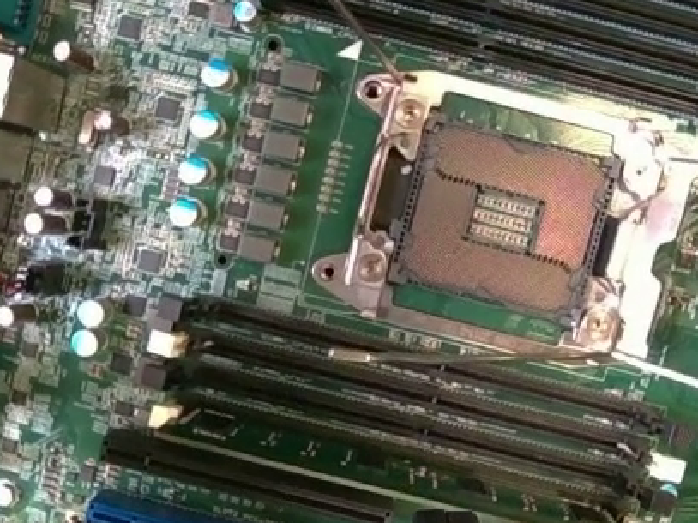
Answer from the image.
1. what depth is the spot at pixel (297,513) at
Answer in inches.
Maybe 8 inches.
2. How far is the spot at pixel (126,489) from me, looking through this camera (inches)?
Approximately 8 inches.
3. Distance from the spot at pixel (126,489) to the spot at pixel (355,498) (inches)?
Roughly 3 inches in a straight line.
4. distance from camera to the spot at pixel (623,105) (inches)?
Maybe 8 inches.
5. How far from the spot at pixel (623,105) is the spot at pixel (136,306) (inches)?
approx 6 inches
